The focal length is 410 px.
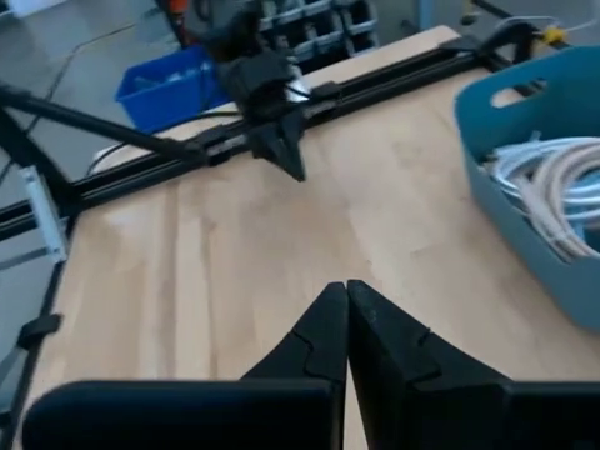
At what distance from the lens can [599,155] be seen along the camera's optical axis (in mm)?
345

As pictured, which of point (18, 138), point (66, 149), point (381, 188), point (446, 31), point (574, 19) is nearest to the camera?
point (381, 188)

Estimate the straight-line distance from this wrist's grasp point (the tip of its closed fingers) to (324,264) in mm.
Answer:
366

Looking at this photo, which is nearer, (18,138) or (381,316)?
(381,316)

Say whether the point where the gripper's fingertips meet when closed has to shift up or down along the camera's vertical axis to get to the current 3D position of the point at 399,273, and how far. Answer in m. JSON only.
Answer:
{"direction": "down", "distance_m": 0.033}

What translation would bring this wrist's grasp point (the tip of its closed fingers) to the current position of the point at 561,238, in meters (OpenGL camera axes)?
(0.198, 0.009, -0.209)

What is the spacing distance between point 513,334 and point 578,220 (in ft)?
0.372

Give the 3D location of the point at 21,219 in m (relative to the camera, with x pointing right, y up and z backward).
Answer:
(-0.485, 0.010, -0.702)

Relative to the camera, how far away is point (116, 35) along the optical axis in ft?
14.071

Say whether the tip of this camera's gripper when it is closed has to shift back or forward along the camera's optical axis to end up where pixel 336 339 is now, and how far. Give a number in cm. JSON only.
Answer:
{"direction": "back", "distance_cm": 3.9}

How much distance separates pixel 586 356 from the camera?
0.330 meters

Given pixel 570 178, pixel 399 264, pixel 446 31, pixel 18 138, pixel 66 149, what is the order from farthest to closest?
pixel 66 149, pixel 446 31, pixel 18 138, pixel 399 264, pixel 570 178

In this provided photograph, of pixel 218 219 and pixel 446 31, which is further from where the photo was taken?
pixel 446 31

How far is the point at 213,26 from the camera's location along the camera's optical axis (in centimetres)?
43.5

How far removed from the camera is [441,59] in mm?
681

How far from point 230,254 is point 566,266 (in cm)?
37.1

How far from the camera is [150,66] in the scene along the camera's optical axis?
2.362 meters

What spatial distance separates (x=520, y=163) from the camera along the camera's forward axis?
0.378 m

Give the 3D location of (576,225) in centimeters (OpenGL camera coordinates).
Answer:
(23.2, -0.1, -33.3)

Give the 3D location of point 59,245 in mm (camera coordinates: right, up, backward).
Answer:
(-372, -32, -623)

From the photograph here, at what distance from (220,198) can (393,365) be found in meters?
0.572

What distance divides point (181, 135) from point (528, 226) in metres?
0.624

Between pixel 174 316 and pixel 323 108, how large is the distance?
15.86 inches

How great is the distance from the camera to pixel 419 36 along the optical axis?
786 mm

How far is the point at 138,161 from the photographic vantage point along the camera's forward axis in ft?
2.336

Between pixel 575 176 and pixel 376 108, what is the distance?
365mm
